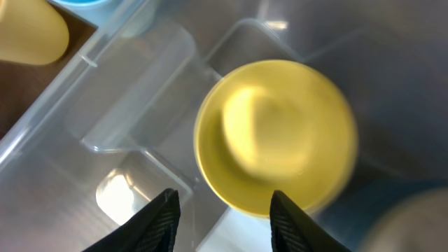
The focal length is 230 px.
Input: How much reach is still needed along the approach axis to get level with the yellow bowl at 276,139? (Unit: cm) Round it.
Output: 12
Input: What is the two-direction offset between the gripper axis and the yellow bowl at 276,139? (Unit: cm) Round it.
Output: right by 5; down by 3
